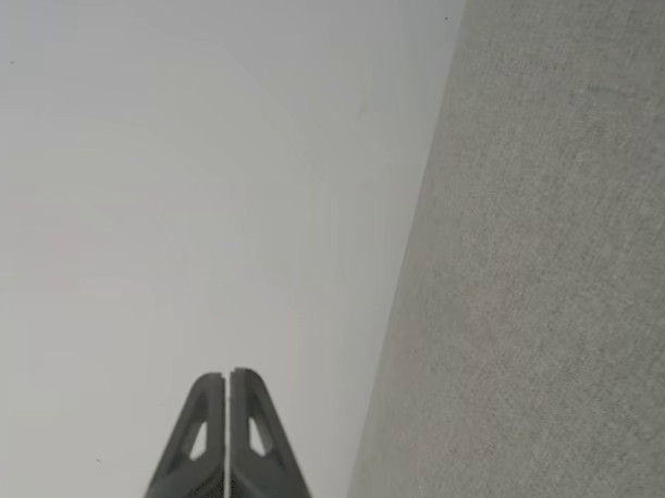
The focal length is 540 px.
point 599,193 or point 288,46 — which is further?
point 288,46

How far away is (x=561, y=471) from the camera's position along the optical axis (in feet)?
0.743

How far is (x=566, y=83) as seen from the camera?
25.2 cm

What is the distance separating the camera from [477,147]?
0.329m

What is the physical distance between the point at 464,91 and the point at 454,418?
19.5 centimetres

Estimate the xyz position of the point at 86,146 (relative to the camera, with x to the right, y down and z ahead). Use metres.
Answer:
(-0.214, -0.092, 0.449)

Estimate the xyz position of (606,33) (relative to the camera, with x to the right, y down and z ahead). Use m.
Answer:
(0.101, -0.080, 0.231)

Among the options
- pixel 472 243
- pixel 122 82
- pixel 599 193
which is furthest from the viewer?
pixel 122 82

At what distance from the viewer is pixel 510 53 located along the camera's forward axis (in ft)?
0.992

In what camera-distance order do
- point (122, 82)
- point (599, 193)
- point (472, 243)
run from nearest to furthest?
point (599, 193) < point (472, 243) < point (122, 82)

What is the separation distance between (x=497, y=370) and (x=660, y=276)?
0.336ft

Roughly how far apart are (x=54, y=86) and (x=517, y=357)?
402 millimetres

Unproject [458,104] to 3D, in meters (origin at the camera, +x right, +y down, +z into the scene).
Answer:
(0.075, -0.087, 0.361)

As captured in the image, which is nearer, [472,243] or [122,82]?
[472,243]

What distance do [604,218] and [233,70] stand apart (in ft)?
1.104

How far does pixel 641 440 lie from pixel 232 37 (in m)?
0.402

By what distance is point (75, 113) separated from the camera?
0.439m

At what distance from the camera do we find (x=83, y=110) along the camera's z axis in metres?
0.441

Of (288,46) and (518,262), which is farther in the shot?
(288,46)

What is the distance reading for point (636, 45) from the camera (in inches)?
8.44

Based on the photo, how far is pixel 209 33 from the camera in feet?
1.484

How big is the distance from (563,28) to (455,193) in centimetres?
11.3

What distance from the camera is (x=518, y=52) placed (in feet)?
0.972
